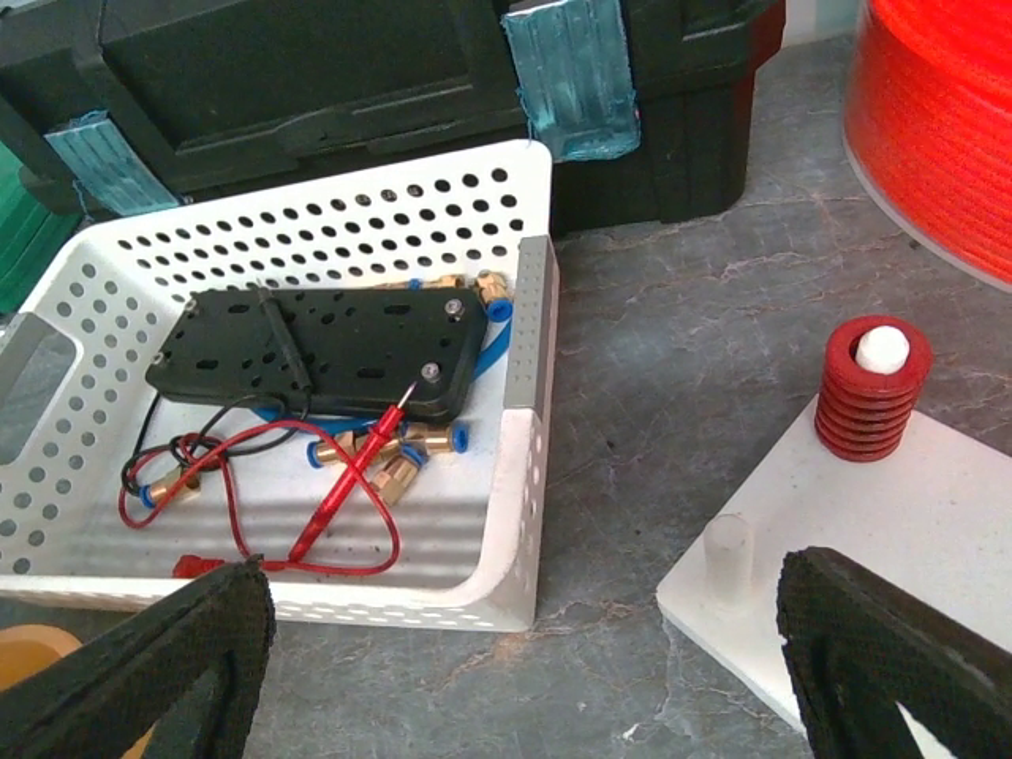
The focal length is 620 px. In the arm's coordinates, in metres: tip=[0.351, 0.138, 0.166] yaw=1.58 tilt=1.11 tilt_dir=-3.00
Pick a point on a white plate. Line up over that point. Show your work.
White plate: at (949, 538)
Spot straight below the gripper: (628, 715)
Error right in the image: about 0.115 m
Error up in the image: about 0.047 m
Image right, in the arm's axes = (cos(yaw), sin(yaw)) = (cos(1.58), sin(1.58)) = (-0.009, 1.000)
Image up, in the arm's axes = (-sin(yaw), cos(yaw)) = (-1.000, -0.009)
Move = error right * image right + error up * image up = 0.115 * (-0.009, 1.000) + 0.047 * (-1.000, -0.009) = (-0.048, 0.115) m
Target = tip + move = (0.351, 0.138) + (-0.048, 0.115) = (0.303, 0.253) m
Distance to move = sqrt((-0.048)^2 + 0.115^2) = 0.125 m
Lined up before moving (within 0.02 m)? 0.125 >= 0.02, so no
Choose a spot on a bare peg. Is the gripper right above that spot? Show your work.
Bare peg: at (728, 557)
Spot straight below the gripper: (628, 715)
Error right in the image: about 0.040 m
Error up in the image: about 0.031 m
Image right, in the arm's axes = (cos(yaw), sin(yaw)) = (cos(1.58), sin(1.58)) = (-0.009, 1.000)
Image up, in the arm's axes = (-sin(yaw), cos(yaw)) = (-1.000, -0.009)
Move = error right * image right + error up * image up = 0.040 * (-0.009, 1.000) + 0.031 * (-1.000, -0.009) = (-0.031, 0.040) m
Target = tip + move = (0.351, 0.138) + (-0.031, 0.040) = (0.320, 0.178) m
Distance to move = sqrt((-0.031)^2 + 0.040^2) = 0.051 m
Lined up (within 0.02 m)? 0.051 >= 0.02, so no
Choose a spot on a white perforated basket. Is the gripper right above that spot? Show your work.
White perforated basket: at (530, 396)
Spot straight below the gripper: (628, 715)
Error right in the image: about -0.013 m
Error up in the image: about 0.085 m
Image right, in the arm's axes = (cos(yaw), sin(yaw)) = (cos(1.58), sin(1.58)) = (-0.009, 1.000)
Image up, in the arm's axes = (-sin(yaw), cos(yaw)) = (-1.000, -0.009)
Move = error right * image right + error up * image up = -0.013 * (-0.009, 1.000) + 0.085 * (-1.000, -0.009) = (-0.085, -0.014) m
Target = tip + move = (0.351, 0.138) + (-0.085, -0.014) = (0.266, 0.124) m
Distance to move = sqrt((-0.085)^2 + (-0.014)^2) = 0.086 m
Lined up (within 0.02 m)? 0.086 >= 0.02, so no
